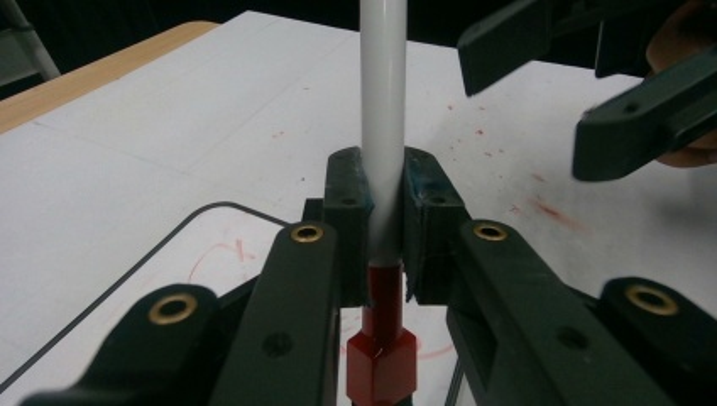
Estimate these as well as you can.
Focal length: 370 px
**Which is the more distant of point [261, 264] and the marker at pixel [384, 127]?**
point [261, 264]

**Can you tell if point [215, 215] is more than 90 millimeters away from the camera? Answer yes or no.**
yes

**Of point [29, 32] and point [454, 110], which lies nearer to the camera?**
point [454, 110]

